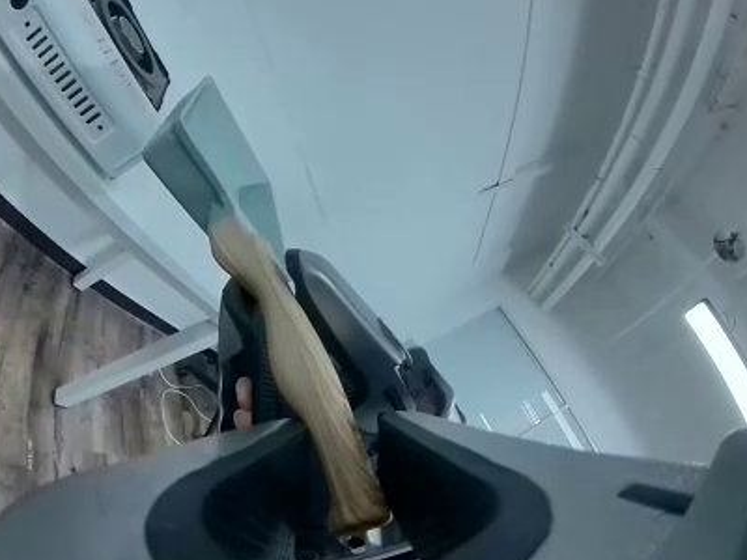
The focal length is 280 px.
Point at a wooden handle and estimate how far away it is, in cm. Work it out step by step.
Position in the image: (301, 366)
Endpoints: (277, 381), (329, 359)
Size in pixels = √((329 − 277)² + (381 − 359)²) = 56 px
Physical size ≈ 2.2 cm
Depth = focal length × physical size / size in pixels = 280 × 2.2 / 56 = 11.0 cm
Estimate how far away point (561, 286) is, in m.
2.038
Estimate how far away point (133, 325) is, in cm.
124.3
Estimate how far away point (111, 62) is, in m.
0.213
